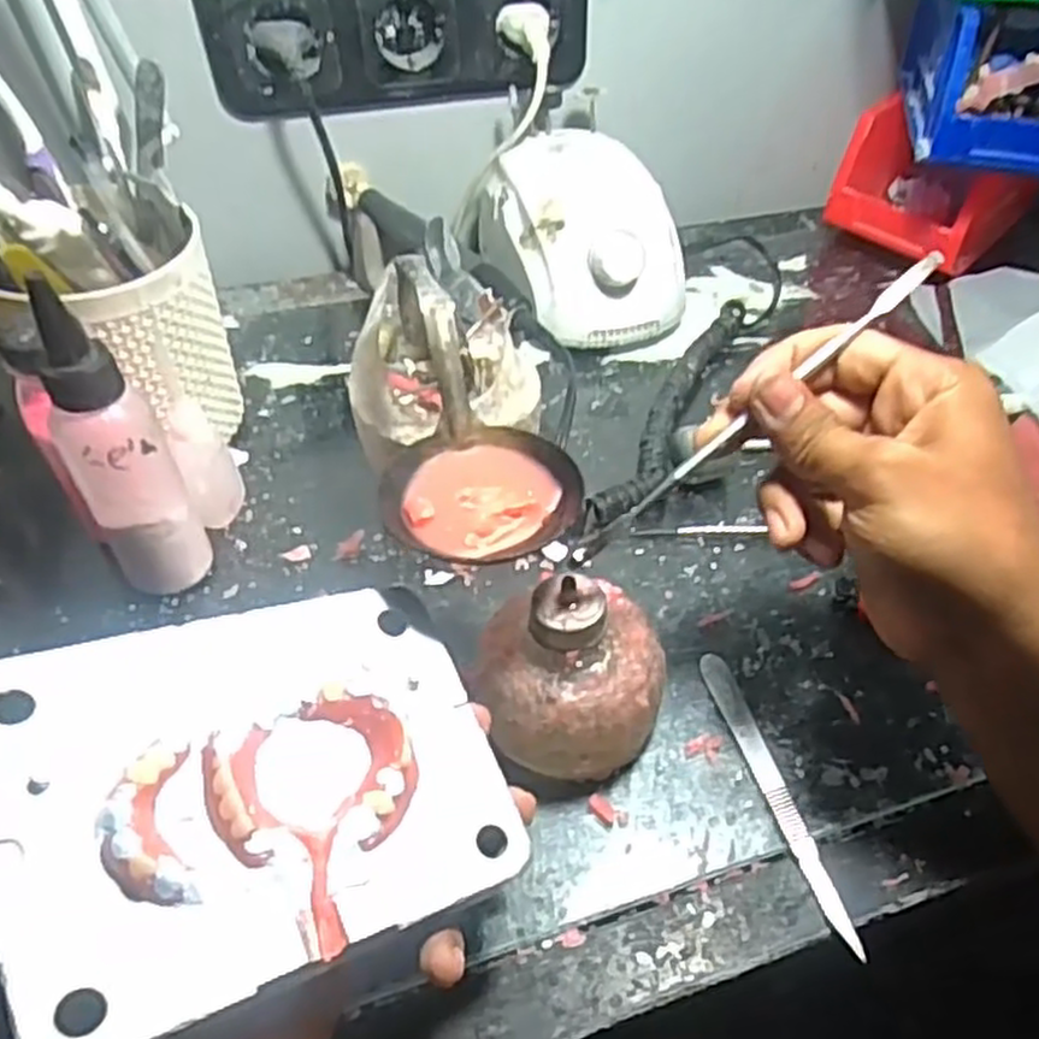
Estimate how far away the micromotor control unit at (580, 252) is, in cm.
56.2
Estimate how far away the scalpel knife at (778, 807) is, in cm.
36.7
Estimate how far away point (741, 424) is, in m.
0.32
